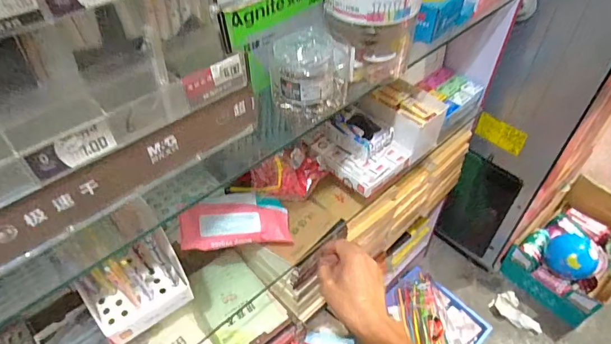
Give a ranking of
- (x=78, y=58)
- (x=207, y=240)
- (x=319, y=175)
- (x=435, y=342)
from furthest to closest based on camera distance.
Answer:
1. (x=435, y=342)
2. (x=319, y=175)
3. (x=207, y=240)
4. (x=78, y=58)

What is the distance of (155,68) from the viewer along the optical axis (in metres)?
0.35

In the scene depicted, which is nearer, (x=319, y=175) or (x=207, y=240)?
(x=207, y=240)

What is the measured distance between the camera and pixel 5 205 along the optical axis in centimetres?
31.2

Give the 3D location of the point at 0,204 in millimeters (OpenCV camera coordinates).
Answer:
(-237, 25, 310)

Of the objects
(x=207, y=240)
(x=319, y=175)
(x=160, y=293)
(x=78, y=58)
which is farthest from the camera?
(x=319, y=175)

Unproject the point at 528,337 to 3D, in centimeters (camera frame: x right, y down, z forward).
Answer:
(67.0, 49.7, 119.8)

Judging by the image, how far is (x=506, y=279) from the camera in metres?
1.30

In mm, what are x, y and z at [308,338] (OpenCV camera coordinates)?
(7, 447, 1070)

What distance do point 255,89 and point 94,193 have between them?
22.8 cm

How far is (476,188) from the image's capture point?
1165 mm

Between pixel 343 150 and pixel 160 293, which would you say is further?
pixel 343 150

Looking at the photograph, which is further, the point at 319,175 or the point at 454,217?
the point at 454,217

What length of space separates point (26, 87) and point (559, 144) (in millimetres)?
988

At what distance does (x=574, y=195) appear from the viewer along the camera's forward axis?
1.46m

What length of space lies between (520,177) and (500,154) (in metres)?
0.08

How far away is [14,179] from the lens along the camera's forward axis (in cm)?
31.2

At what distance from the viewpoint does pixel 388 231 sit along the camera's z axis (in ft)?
2.97

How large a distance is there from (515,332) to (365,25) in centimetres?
112.9

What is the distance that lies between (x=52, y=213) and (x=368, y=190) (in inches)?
19.58

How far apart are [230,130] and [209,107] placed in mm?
46

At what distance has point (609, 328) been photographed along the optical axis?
1213mm

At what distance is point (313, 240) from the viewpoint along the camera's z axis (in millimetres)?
693
